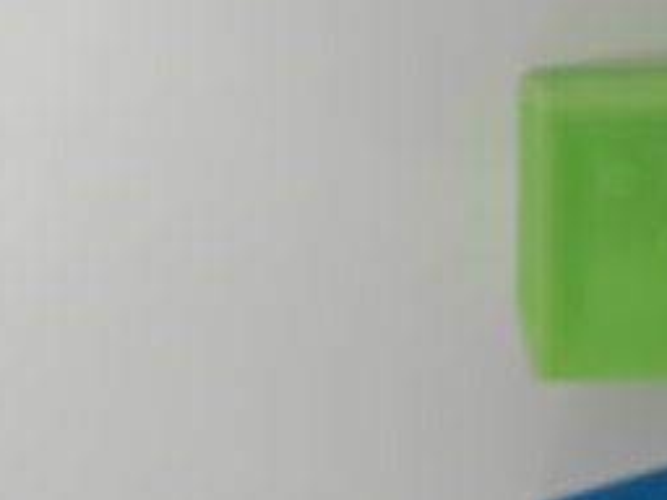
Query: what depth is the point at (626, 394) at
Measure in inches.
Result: 12.0 inches
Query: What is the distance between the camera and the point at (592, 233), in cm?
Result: 24.3 centimetres
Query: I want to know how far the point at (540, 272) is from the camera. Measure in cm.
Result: 24.8 centimetres
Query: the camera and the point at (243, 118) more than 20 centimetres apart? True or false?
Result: true
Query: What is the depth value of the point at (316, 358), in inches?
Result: 12.1 inches
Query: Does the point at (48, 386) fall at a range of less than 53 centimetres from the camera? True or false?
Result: true
